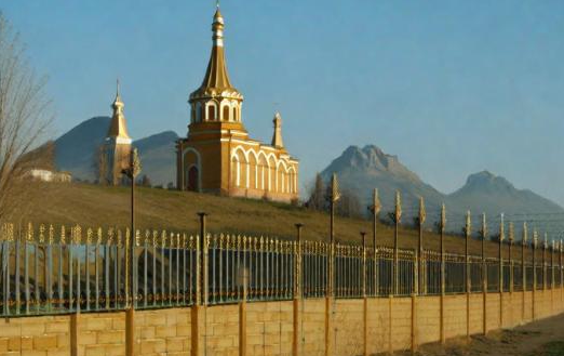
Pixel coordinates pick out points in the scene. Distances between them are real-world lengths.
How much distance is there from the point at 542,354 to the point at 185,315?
13.2 m

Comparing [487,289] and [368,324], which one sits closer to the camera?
[368,324]

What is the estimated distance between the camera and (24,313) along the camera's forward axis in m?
12.4

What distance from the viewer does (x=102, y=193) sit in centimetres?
5673

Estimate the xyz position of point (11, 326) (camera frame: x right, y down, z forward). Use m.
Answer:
(-3.27, 1.79, 11.92)

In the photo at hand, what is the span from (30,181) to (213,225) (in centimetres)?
2658

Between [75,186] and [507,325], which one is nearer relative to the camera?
[507,325]

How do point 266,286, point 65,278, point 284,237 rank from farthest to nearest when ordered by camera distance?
point 284,237
point 266,286
point 65,278

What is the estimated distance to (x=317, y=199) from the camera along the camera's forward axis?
7966cm

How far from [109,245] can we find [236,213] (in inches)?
1862

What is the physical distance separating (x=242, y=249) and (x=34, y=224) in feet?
79.3

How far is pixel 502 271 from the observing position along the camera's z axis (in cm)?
3707

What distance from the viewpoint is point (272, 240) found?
18.1 metres

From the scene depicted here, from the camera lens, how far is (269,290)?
17.7 meters

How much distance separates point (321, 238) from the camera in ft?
186

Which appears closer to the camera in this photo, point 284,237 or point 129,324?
point 129,324

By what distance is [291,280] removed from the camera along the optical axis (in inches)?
723

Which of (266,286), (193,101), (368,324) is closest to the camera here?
(266,286)

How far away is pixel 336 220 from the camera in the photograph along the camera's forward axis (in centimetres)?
7198

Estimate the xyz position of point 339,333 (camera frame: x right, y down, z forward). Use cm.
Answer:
(115, 309, 1968)

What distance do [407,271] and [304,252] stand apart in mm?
6157

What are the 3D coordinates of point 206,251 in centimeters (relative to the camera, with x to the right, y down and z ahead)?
(-122, 120, 1610)

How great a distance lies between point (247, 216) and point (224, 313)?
44863 millimetres
